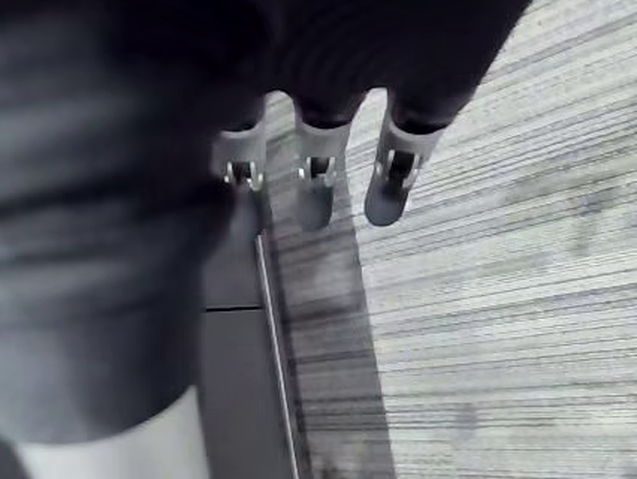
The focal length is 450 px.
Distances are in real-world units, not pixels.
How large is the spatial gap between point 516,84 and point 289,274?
1.378 ft

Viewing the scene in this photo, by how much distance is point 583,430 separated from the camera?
1.770 ft

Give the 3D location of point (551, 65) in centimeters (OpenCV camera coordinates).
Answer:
(28.0, -20.9, 58.9)

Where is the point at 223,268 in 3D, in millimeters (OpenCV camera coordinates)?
(-95, 29, 446)

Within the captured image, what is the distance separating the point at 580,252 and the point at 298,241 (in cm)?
39.9

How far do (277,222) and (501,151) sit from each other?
36.0cm

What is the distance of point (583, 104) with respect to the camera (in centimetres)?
56.9

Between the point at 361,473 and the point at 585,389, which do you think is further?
the point at 361,473

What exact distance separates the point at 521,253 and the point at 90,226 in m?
0.61

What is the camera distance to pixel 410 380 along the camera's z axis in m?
0.65

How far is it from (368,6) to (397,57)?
0.02m

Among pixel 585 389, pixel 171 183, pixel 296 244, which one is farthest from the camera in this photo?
pixel 296 244

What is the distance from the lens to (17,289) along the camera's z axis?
4.6cm

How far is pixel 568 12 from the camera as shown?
0.58m

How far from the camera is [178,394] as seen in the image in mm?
60

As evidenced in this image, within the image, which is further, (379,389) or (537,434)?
(379,389)

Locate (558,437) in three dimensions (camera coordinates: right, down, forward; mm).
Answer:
(292, 242, 552)

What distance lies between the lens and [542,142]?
23.13 inches

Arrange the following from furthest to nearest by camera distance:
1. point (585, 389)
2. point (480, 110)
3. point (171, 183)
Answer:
point (480, 110), point (585, 389), point (171, 183)

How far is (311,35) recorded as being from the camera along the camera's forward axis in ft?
0.24

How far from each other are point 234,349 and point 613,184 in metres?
0.47

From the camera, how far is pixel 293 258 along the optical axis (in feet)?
2.50
